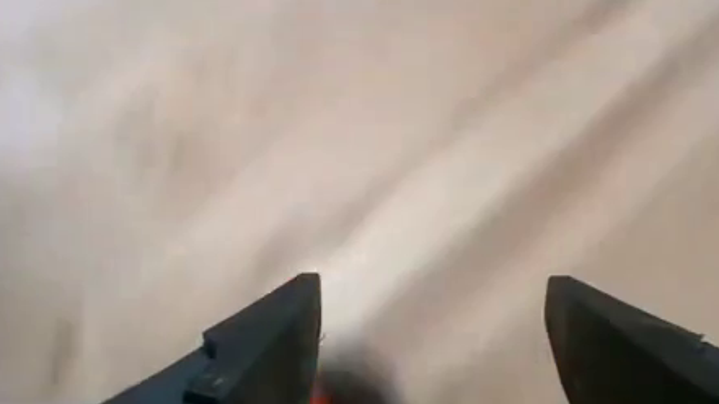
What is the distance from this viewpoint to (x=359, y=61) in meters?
0.286

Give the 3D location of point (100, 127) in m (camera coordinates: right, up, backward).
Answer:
(-0.137, 0.039, -0.283)

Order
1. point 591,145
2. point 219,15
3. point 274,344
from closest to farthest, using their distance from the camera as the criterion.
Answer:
point 274,344 → point 591,145 → point 219,15

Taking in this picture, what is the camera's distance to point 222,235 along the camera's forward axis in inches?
10.35

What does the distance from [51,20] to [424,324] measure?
26.6cm

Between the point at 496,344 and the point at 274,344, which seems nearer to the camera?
the point at 274,344

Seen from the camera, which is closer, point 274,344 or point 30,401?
point 274,344

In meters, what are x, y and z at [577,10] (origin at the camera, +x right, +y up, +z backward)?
(0.121, 0.106, -0.288)

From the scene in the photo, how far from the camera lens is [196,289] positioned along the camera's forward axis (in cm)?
25.6

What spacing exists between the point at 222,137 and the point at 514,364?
0.183 m

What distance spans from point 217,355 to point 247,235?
0.638 feet

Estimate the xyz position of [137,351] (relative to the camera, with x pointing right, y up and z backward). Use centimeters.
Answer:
(-10.4, -7.0, -25.0)

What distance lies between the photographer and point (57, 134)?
0.284m

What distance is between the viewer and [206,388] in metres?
0.063

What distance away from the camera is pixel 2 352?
253 mm

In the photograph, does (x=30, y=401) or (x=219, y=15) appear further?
(x=219, y=15)

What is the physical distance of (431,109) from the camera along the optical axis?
276 millimetres

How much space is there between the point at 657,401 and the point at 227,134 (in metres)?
0.245

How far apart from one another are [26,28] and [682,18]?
365 millimetres

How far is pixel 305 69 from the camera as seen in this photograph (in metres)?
0.286

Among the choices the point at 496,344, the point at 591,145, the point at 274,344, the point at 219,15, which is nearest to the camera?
the point at 274,344

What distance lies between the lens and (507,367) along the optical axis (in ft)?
0.781

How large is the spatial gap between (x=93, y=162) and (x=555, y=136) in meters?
0.239
